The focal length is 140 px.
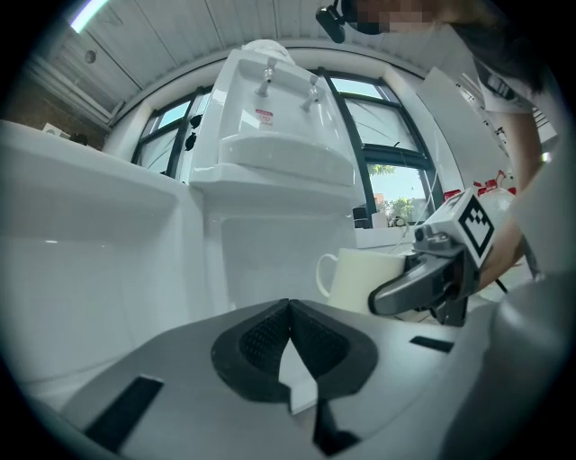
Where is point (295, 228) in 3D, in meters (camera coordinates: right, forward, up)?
(0.015, 0.223, 0.003)

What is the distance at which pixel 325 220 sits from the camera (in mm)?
252

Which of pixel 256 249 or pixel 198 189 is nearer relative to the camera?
pixel 198 189

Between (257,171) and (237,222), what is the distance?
74 mm

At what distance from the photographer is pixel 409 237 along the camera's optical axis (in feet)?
2.00

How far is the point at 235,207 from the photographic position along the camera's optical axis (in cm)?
17.5

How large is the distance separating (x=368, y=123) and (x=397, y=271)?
1.64m

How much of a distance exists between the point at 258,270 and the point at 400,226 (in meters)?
0.81

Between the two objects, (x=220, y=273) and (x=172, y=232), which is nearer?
(x=172, y=232)

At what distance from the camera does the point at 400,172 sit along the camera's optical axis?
100.8 centimetres

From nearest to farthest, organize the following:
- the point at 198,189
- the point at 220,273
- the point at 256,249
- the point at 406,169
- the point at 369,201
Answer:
the point at 198,189 → the point at 220,273 → the point at 256,249 → the point at 369,201 → the point at 406,169

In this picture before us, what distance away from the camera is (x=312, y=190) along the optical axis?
18.4 centimetres

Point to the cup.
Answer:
[364, 278]

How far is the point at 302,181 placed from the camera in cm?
17.7

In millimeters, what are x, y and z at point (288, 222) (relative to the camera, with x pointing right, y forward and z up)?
(3, 217, 13)

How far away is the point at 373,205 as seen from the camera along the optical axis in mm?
882

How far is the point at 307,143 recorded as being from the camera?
152 mm

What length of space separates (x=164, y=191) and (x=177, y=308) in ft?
0.38
